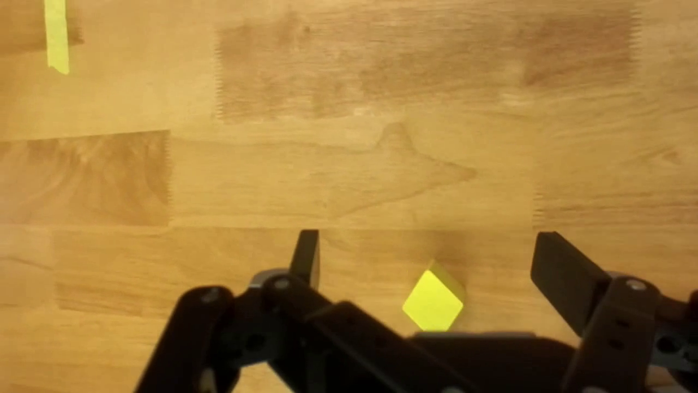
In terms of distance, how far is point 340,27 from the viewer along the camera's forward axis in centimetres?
27.2

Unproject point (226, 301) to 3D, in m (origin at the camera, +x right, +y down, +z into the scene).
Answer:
(-0.033, 0.027, 0.106)

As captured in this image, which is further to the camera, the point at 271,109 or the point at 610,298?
the point at 271,109

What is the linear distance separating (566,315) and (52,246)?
1.346 feet

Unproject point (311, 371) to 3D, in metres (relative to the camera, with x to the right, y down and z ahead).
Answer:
(-0.010, 0.042, 0.098)

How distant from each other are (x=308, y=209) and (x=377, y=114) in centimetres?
8.2

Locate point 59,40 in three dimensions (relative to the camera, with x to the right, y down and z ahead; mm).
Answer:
(-253, -138, 348)

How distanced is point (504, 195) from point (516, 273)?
49 mm

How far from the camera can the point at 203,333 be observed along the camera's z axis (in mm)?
93

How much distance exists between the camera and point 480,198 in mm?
251

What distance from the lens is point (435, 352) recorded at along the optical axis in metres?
0.086

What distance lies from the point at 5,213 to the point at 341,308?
16.95 inches

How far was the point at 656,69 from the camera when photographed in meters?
0.220

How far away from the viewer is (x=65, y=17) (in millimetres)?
345

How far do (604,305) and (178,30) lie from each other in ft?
1.081

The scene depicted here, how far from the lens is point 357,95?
10.66 inches

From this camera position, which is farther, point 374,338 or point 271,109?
point 271,109

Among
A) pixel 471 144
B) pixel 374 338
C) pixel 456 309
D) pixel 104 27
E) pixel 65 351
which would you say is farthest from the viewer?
pixel 65 351

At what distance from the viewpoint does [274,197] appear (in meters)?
0.293

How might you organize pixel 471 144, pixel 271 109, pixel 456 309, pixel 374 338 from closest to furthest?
1. pixel 374 338
2. pixel 456 309
3. pixel 471 144
4. pixel 271 109

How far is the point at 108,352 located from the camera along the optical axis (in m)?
0.347

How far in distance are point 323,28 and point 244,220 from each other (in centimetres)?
14.9

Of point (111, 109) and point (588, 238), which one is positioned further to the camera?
point (111, 109)
